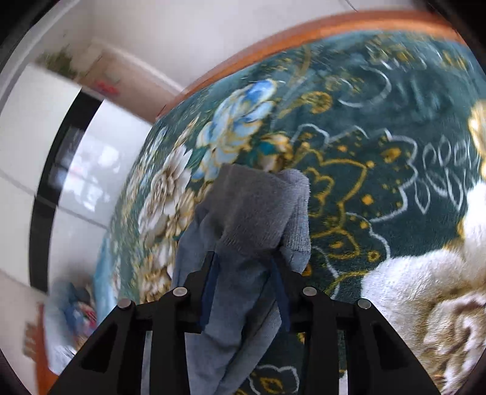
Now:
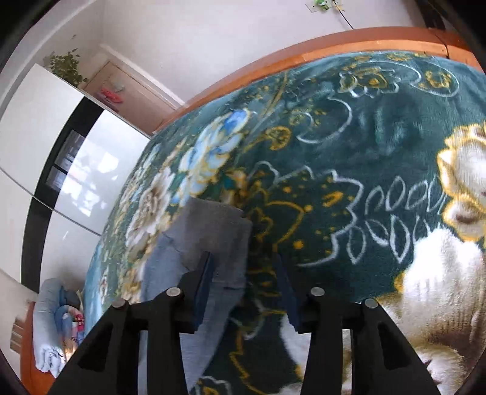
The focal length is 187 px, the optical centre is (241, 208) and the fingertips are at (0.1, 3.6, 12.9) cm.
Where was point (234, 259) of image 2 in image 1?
[292, 224]
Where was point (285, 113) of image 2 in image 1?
[319, 80]
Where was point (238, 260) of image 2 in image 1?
[297, 225]
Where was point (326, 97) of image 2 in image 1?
[359, 67]
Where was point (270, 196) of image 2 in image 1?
[324, 155]
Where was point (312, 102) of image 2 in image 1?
[346, 71]
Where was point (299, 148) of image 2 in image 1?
[343, 110]
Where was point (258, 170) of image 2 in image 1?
[303, 132]
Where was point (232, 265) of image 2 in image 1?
[291, 231]
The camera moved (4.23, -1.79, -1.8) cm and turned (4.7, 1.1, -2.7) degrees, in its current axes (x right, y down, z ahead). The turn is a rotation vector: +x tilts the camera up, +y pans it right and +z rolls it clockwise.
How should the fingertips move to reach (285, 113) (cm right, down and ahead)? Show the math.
Same point in image 1: (319, 80)
Lens distortion: too large to triangulate
Depth ≈ 19.9 cm
Right of the camera ≈ 5.2 cm
Down from the camera ≈ -11.4 cm
Offset = (right, down, depth) - fingertips = (5.2, -11.4, 19.9) - (0.1, 3.6, 12.9) = (5.1, -15.0, 7.0) cm
Is that point where the fingertips would close? no
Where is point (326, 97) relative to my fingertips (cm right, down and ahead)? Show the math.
Same point in image 1: (359, 67)
Lens distortion: too large to triangulate
Depth ≈ 16.2 cm
Right of the camera ≈ 9.2 cm
Down from the camera ≈ -12.1 cm
Offset = (right, down, depth) - fingertips = (9.2, -12.1, 16.2) - (0.1, 3.6, 12.9) = (9.1, -15.7, 3.3) cm
Is that point where the fingertips would close? no
